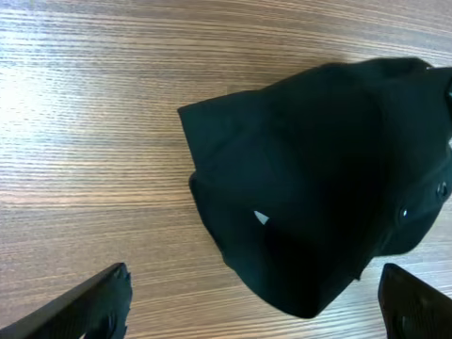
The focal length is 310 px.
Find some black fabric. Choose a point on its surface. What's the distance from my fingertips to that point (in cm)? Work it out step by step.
Where the fingertips would meet: at (255, 278), depth ≈ 9.5 cm
Black fabric: at (281, 128), depth ≈ 24.9 cm
Ahead = object depth - fingertip depth = 24.9 - 9.5 = 15.4 cm
Right of the fingertips ≈ 2.0 cm
Down from the fingertips ≈ -6.8 cm
Distance = sqrt(ahead^2 + right^2 + down^2) = sqrt(15.4^2 + 2.0^2 + (-6.8)^2) = 17.0 cm
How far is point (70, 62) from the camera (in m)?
0.210
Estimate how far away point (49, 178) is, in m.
0.221
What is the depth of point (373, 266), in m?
0.339
